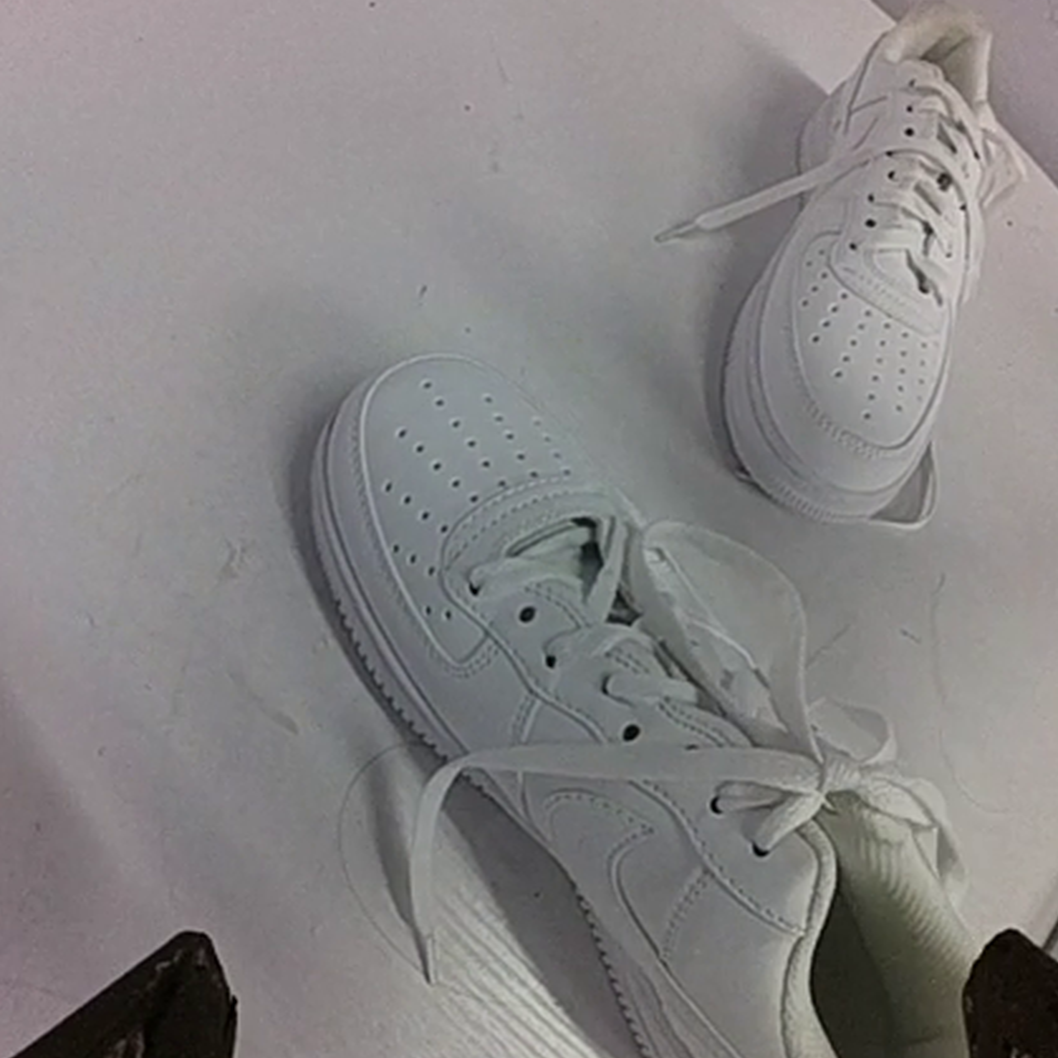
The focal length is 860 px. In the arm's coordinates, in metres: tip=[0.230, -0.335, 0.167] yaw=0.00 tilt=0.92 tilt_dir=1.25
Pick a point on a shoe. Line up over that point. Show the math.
Shoe: at (844, 326)
Spot straight below the gripper: (399, 929)
Error right in the image ≈ 0.136 m
Error up in the image ≈ 0.210 m
Image right, in the arm's axes = (cos(yaw), sin(yaw)) = (cos(0.00), sin(0.00)) = (1.000, 0.000)
Image up, in the arm's axes = (-sin(yaw), cos(yaw)) = (0.000, 1.000)
Move = error right * image right + error up * image up = 0.136 * (1.000, 0.000) + 0.210 * (0.000, 1.000) = (0.136, 0.210) m
New position = tip + move = (0.230, -0.335) + (0.136, 0.210) = (0.366, -0.125) m
Distance to move = sqrt(0.136^2 + 0.210^2) = 0.250 m
Lined up already (within 0.02 m)? 0.250 >= 0.02, so no
